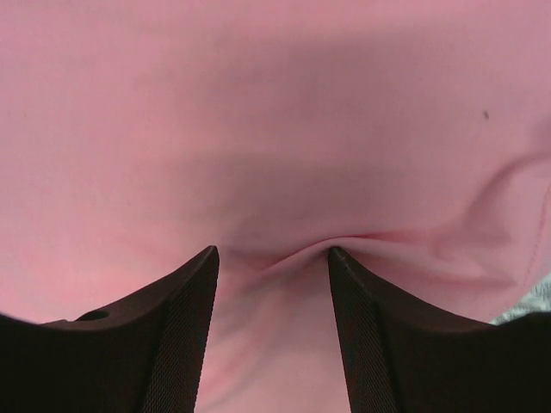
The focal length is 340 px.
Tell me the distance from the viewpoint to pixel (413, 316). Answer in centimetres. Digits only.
7.4

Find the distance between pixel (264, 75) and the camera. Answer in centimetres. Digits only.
13.0

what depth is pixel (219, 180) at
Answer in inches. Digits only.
5.9

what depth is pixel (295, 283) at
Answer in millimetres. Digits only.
161

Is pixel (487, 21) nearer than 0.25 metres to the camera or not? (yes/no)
yes

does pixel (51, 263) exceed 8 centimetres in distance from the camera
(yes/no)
yes

